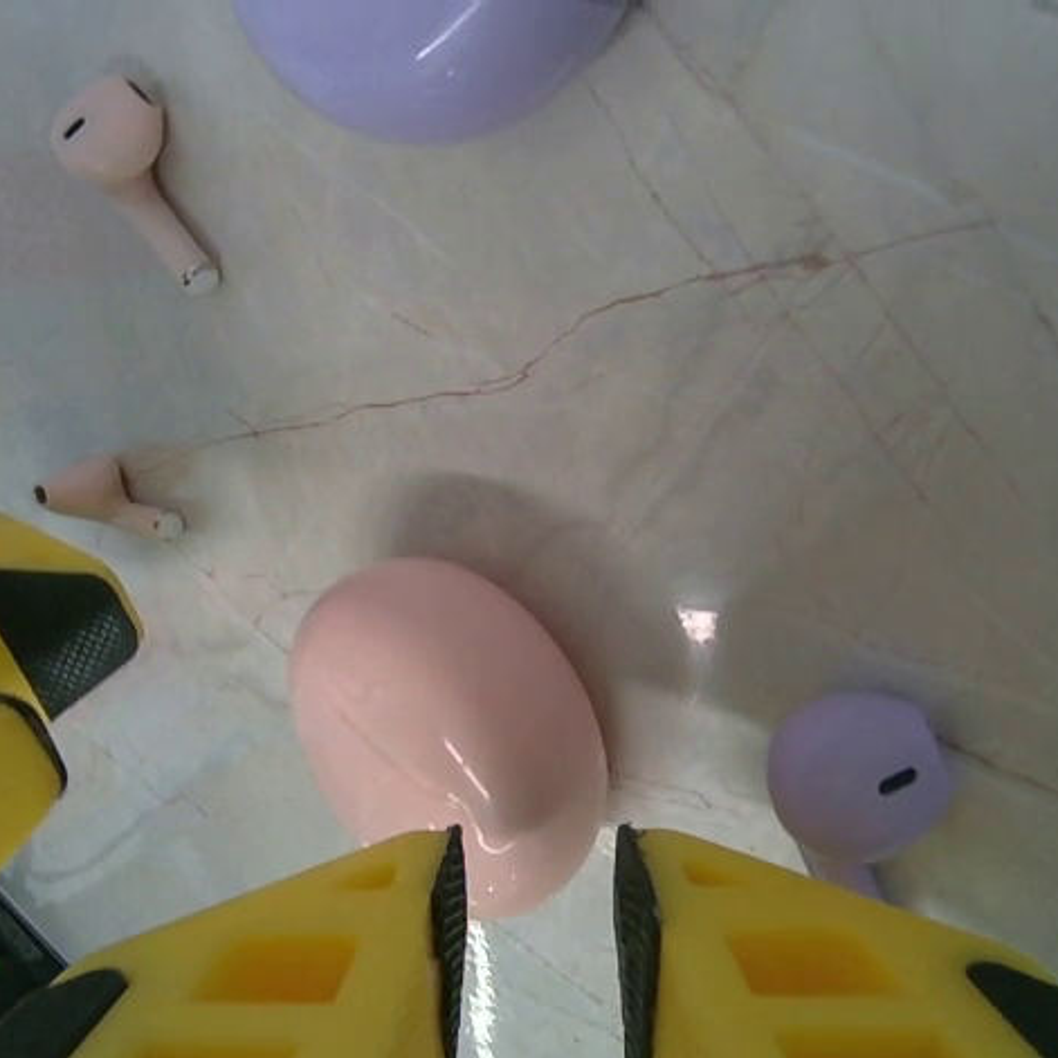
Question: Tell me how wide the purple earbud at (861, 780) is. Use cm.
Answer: 1.6 centimetres

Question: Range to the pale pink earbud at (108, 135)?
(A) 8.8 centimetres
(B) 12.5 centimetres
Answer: (B) 12.5 centimetres

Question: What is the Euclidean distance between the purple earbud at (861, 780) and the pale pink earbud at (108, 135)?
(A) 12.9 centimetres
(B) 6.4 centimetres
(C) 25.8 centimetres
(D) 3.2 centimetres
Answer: (A) 12.9 centimetres

